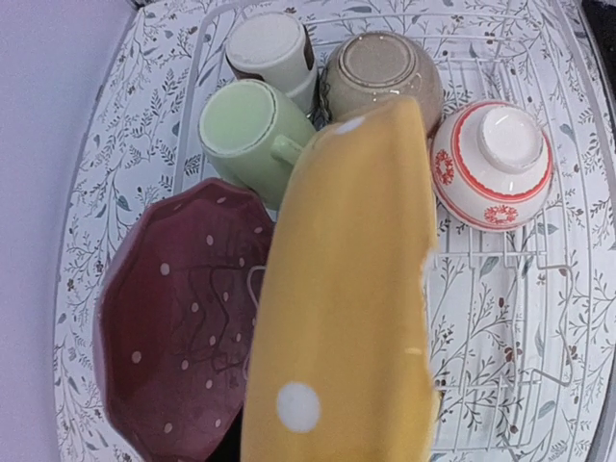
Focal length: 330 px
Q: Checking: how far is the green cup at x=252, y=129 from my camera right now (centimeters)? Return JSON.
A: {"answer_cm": 19.1}
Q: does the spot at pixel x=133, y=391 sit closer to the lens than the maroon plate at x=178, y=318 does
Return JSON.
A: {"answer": true}
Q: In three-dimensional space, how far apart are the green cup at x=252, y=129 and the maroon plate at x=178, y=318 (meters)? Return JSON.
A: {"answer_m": 0.119}
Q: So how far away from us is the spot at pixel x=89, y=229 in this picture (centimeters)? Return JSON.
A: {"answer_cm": 38.8}
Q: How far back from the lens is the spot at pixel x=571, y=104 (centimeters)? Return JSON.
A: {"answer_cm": 25.1}
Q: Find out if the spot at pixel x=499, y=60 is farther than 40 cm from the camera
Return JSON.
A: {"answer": false}
